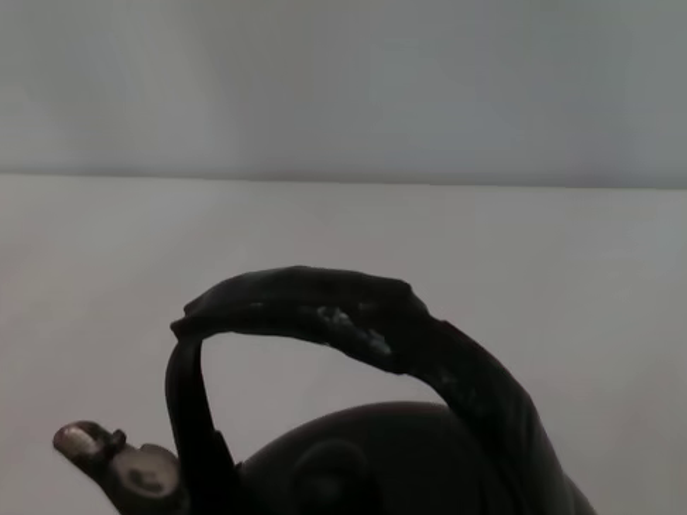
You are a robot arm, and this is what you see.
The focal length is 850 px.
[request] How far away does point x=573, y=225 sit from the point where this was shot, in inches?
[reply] 18.5 in
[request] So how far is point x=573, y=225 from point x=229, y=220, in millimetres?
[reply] 245 mm
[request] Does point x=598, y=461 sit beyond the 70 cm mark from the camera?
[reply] Nope
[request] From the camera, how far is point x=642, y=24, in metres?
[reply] 0.437 m
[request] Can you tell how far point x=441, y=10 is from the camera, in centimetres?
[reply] 48.9 cm
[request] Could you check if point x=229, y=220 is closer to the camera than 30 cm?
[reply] Nope
